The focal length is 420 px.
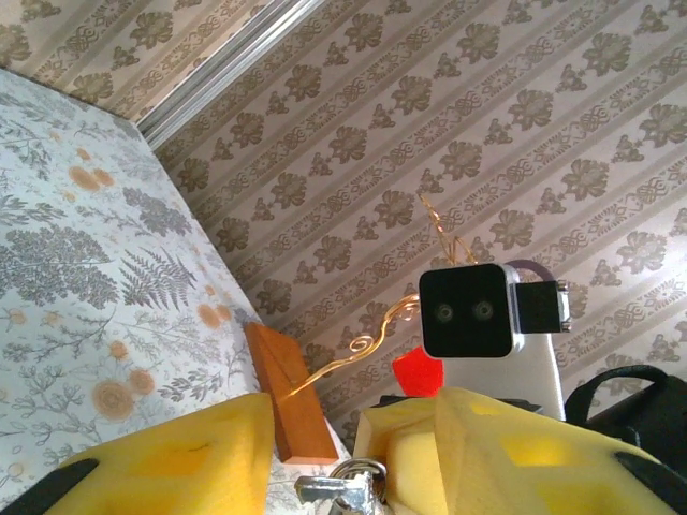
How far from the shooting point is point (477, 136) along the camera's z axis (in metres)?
0.688

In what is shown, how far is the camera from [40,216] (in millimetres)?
432

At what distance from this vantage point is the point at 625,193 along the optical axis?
25.28 inches

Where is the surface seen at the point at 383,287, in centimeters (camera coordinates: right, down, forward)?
(6.3, 5.0, 72.6)

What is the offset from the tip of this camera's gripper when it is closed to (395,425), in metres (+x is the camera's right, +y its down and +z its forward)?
(0.011, 0.011, 0.020)

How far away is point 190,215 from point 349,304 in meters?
0.318

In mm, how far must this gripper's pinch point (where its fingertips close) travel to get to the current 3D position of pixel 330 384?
679

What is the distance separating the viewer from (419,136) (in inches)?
27.87

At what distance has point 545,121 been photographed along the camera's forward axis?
666 mm

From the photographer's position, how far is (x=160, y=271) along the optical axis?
55.1cm

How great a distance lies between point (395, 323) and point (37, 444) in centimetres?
52.0

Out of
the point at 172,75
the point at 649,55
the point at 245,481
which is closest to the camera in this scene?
the point at 245,481

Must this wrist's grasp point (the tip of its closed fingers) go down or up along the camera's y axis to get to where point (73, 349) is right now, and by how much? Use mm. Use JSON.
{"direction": "down", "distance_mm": 47}

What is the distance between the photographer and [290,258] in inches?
29.97

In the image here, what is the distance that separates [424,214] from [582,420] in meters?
0.530

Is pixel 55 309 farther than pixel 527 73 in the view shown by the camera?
No

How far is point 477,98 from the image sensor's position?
0.687 metres

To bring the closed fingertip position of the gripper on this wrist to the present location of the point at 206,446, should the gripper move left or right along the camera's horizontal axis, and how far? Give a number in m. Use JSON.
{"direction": "left", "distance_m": 0.026}

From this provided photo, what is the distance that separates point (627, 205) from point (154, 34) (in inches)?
30.57

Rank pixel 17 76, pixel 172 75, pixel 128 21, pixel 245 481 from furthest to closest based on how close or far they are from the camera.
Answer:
pixel 172 75, pixel 128 21, pixel 17 76, pixel 245 481

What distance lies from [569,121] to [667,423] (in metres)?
0.587

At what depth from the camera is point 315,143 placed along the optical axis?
74.6 centimetres

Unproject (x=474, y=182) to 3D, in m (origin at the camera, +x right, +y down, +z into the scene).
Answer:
(0.211, -0.125, 0.690)

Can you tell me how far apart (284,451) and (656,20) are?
0.826m

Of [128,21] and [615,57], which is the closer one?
[128,21]

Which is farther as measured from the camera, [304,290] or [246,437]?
[304,290]

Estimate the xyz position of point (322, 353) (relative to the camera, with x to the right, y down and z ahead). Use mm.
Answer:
(-44, 171, 752)
